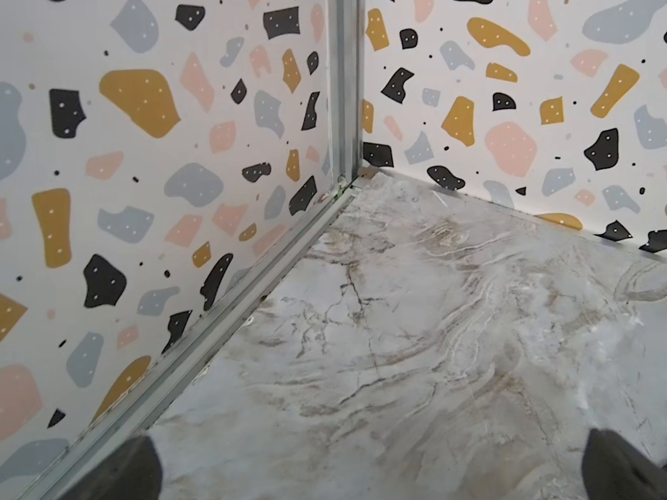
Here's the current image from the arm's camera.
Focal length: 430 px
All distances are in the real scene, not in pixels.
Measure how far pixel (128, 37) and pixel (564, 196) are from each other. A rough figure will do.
Looks like 44 centimeters.
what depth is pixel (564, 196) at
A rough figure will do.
Looks like 46 centimeters.
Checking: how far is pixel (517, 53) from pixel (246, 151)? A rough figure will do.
Close to 28 centimeters.
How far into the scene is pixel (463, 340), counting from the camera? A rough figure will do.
It's about 35 centimeters away.
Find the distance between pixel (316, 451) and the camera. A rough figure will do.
29 centimeters from the camera.
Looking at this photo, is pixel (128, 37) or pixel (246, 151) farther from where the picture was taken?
I'd go with pixel (246, 151).
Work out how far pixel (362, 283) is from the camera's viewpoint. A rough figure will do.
Depth: 40 centimeters.
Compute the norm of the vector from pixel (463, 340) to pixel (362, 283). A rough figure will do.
Around 10 centimeters, point to point.
